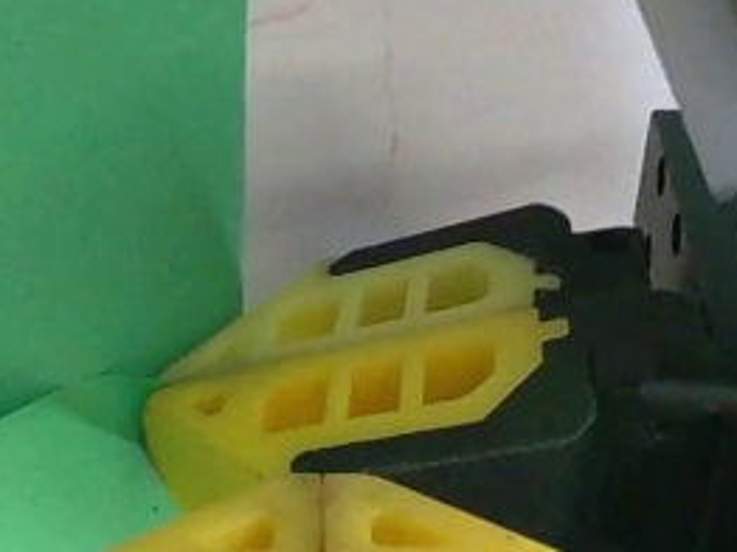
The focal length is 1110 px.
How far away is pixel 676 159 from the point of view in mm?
176

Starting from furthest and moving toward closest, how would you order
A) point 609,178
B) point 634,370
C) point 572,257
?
point 609,178 > point 572,257 > point 634,370

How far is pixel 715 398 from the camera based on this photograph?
13.7cm

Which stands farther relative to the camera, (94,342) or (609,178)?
(609,178)

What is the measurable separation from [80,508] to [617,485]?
0.243 ft

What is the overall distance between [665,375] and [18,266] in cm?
8.8

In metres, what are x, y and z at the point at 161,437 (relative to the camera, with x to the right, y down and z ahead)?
(-0.031, 0.024, 0.168)

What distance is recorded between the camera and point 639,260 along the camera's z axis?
0.17 m

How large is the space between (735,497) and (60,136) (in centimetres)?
10.1

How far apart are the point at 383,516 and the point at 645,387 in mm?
61

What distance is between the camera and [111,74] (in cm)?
16.1

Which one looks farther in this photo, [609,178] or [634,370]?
[609,178]

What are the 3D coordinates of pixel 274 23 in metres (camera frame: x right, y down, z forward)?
(-0.016, -0.043, 0.185)

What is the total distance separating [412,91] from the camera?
0.22 metres

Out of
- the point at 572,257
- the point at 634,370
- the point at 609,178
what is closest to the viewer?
the point at 634,370

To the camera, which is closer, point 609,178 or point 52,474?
point 52,474

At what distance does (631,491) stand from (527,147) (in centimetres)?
12.0

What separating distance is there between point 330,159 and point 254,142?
0.064 ft

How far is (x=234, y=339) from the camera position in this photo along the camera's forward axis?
0.18 m

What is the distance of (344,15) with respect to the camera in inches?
7.79

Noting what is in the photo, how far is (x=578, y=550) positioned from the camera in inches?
5.72

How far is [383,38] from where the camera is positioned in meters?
0.21

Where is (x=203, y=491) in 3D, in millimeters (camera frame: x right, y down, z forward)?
(-24, 30, 163)
